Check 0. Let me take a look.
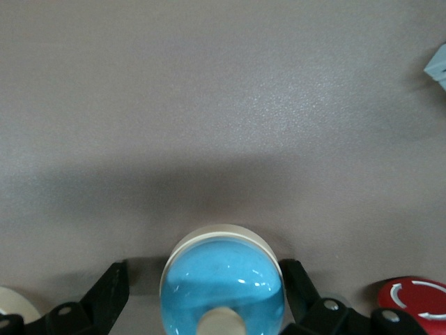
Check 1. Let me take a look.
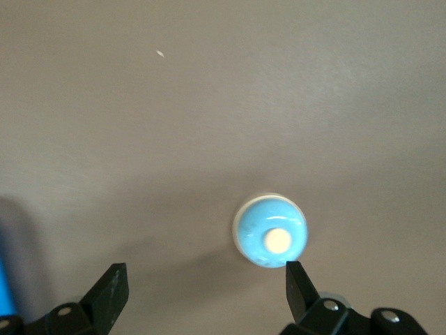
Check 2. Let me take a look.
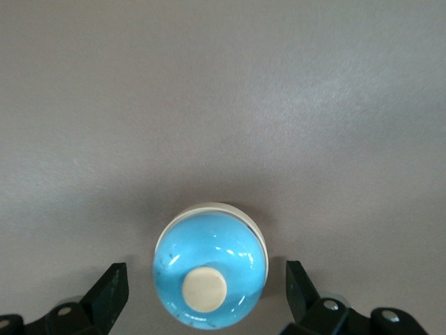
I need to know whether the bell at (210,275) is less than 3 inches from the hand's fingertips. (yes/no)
Yes
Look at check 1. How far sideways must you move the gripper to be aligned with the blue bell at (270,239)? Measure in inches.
1.9 to the right
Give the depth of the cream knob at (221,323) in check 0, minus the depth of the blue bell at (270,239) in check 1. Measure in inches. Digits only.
-4.3
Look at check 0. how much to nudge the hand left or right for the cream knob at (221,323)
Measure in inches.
0.4 to the right
